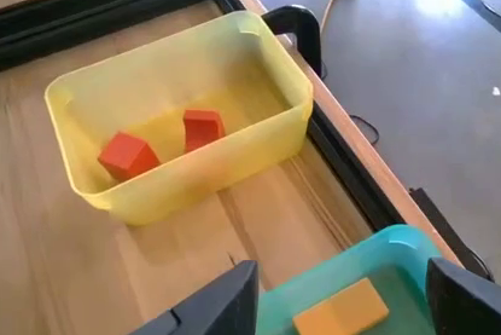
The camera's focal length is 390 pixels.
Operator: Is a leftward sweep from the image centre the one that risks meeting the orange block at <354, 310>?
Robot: no
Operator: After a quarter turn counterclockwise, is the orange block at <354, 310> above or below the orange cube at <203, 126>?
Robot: above
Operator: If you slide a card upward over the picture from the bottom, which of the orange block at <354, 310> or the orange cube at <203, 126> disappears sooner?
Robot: the orange block
